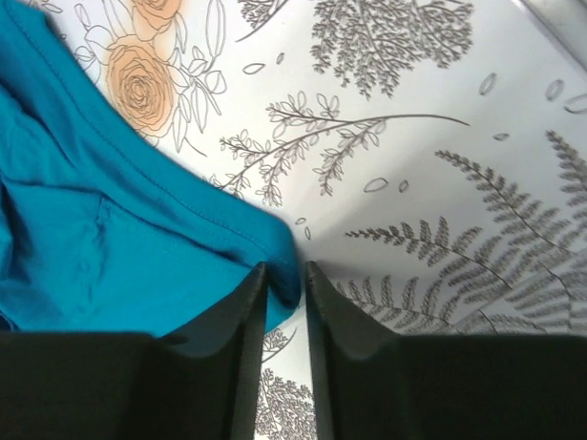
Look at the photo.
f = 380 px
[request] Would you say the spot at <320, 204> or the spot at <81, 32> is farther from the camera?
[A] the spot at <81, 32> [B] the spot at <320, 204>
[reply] [A]
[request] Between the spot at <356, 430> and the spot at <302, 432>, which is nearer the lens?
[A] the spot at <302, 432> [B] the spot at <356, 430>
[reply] [B]
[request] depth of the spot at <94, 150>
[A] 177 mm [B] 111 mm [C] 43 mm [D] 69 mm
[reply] [A]
